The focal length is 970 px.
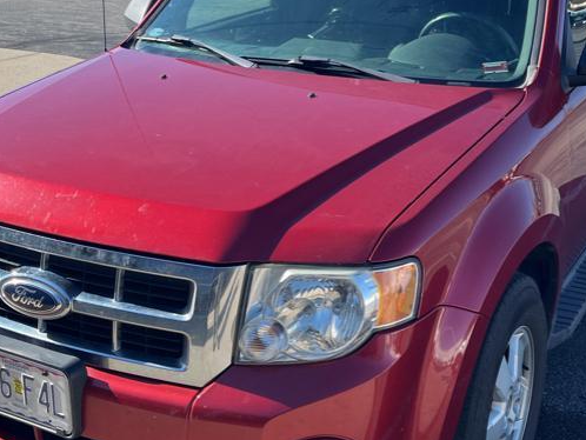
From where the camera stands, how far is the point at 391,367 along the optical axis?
91.8 inches

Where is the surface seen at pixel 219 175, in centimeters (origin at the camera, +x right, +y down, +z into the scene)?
(-19, -12, 259)

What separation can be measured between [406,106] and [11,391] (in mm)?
1450

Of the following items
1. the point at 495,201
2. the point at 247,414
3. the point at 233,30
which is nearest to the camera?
the point at 247,414

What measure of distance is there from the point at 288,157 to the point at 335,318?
550 millimetres

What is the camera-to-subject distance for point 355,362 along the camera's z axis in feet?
7.65

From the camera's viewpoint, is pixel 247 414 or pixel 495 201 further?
pixel 495 201

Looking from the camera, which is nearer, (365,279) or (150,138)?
(365,279)

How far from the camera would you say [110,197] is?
2.51 metres

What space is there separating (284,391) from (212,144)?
82 centimetres

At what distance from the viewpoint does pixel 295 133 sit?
2.86 metres

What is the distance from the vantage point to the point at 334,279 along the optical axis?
235 cm

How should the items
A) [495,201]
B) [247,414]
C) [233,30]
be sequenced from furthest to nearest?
[233,30] > [495,201] > [247,414]

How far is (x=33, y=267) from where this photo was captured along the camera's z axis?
8.42 ft

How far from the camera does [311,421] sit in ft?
7.57

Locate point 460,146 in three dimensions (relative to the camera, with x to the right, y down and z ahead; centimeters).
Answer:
(49, -21, 279)

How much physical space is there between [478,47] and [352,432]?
1681 mm

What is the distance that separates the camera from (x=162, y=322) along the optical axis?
238cm

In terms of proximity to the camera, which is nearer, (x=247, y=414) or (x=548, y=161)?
(x=247, y=414)

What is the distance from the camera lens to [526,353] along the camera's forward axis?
307 cm

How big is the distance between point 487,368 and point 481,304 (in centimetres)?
20

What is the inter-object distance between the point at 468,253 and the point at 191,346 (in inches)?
30.3

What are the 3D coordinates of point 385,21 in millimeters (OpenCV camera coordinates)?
(349, -746, 3637)
